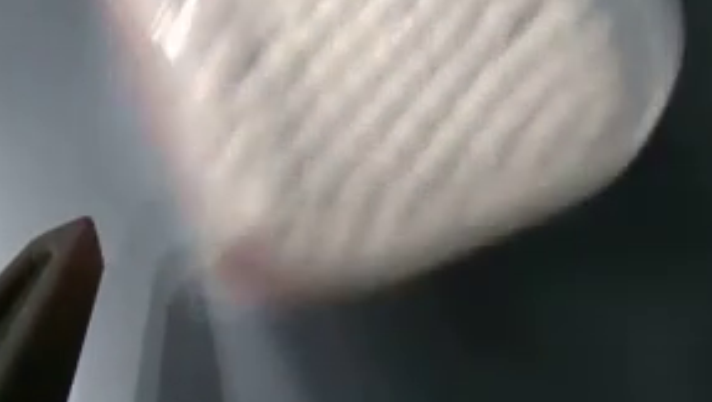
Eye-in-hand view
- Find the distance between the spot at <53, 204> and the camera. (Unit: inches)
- 6.5 inches.
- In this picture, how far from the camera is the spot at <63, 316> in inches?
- 4.3 inches.
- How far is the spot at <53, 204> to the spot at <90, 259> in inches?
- 1.9 inches.
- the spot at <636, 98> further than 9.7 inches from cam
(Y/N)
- N.
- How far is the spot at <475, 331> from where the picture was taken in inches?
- 7.1 inches.
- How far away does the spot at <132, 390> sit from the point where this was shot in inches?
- 6.3 inches.
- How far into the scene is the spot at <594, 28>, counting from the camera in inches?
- 4.2 inches.
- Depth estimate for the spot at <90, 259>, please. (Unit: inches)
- 4.8 inches.
